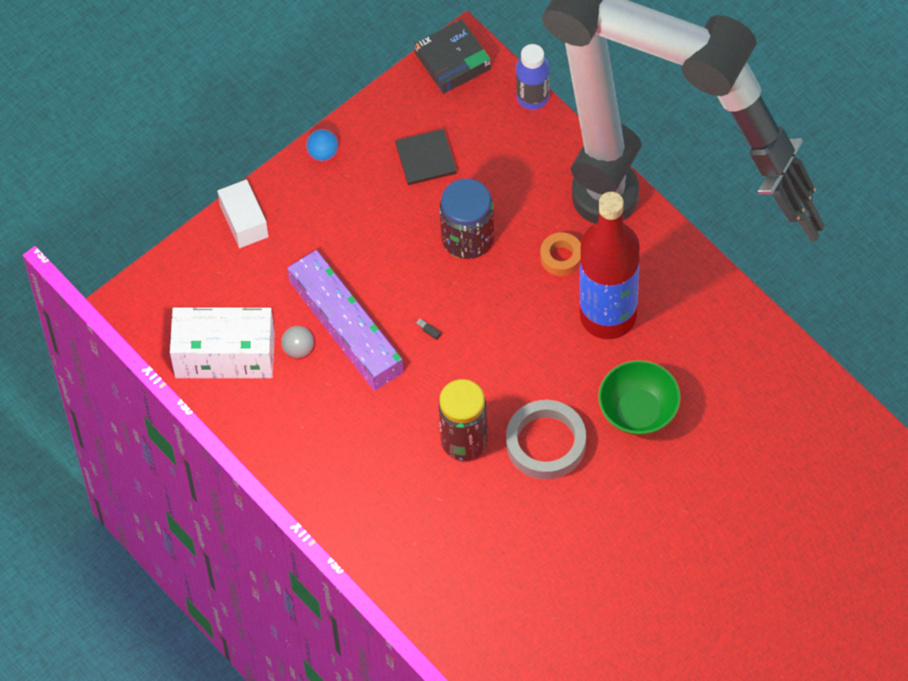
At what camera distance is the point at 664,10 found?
227.70 inches

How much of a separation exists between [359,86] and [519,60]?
833mm

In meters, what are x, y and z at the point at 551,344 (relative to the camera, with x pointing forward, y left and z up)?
(4.831, -0.129, -0.006)

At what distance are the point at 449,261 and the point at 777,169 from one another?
1.657ft

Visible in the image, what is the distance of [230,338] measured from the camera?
15.628 ft

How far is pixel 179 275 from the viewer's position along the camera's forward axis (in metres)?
4.893

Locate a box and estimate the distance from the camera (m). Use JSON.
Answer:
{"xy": [345, 320], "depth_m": 4.809}

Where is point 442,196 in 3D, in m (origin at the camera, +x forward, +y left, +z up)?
(4.818, 0.015, 0.190)

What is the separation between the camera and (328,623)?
4.633 meters

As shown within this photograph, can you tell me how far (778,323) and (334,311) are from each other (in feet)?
1.930

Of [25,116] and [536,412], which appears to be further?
[25,116]

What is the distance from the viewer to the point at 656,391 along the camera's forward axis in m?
4.786

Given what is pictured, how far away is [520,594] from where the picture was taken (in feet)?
15.310

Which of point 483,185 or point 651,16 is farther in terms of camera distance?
point 483,185

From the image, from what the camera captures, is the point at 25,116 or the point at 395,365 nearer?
the point at 395,365

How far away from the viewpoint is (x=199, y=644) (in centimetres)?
530.4

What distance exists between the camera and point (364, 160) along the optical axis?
16.297 ft

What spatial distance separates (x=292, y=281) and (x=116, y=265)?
79.0cm
